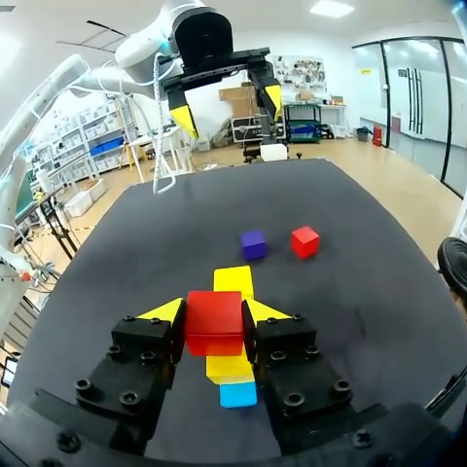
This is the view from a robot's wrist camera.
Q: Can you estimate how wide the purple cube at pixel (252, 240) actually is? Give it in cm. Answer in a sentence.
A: I'd put it at 3.3 cm.
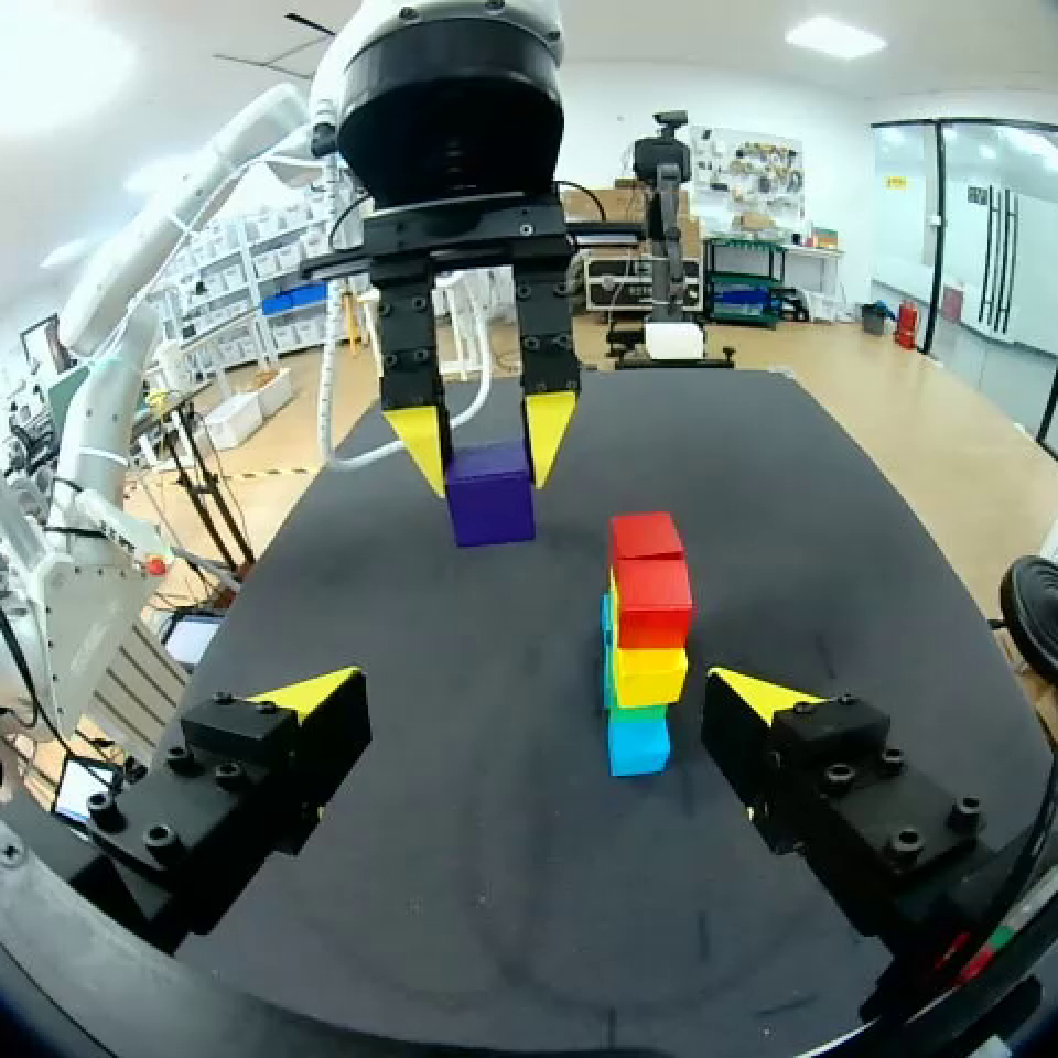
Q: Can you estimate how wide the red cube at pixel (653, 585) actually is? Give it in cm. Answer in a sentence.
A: I'd put it at 3.2 cm.
